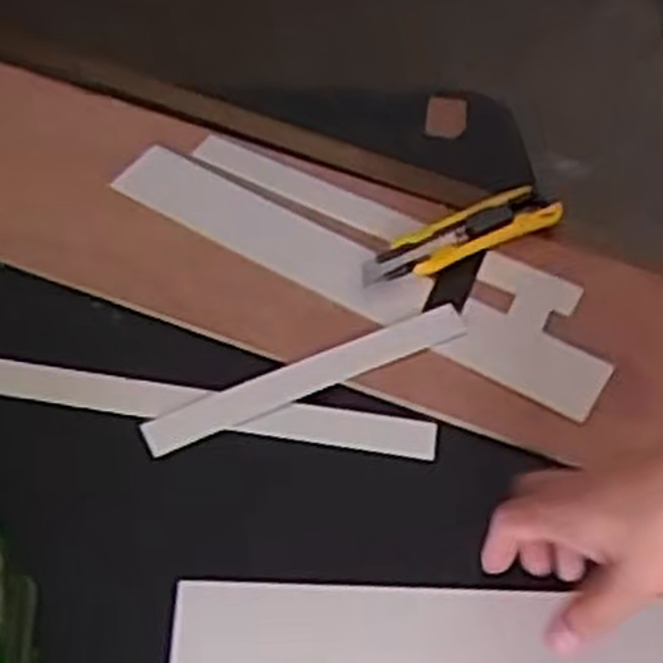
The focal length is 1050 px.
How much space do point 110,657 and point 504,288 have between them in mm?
344

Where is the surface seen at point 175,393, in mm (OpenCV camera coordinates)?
(-94, 37, 631)

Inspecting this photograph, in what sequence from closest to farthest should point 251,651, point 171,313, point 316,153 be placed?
point 251,651 → point 171,313 → point 316,153

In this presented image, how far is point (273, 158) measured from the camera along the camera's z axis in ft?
2.512

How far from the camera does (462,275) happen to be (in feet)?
2.309

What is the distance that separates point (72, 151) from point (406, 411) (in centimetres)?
31.4

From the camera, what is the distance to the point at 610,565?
478 millimetres

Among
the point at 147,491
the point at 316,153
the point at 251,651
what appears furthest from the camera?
the point at 316,153

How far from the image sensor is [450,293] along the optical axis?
27.32 inches

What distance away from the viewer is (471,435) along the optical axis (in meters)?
0.626

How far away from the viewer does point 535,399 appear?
0.642m

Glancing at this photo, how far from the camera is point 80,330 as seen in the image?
67.1 centimetres

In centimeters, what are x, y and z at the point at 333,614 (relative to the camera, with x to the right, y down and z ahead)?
(0.1, 14.8, 54.6)

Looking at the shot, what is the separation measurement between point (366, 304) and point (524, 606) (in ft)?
0.715

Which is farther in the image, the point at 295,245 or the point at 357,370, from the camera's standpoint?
the point at 295,245

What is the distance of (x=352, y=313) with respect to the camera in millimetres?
672

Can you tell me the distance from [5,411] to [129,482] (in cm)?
8.9

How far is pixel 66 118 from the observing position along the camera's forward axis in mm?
774

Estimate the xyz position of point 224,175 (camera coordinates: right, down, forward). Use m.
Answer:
(-0.076, -0.111, 0.748)

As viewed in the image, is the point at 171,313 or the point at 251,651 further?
the point at 171,313

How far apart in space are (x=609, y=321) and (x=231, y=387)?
25.3cm

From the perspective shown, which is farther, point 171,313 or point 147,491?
point 171,313
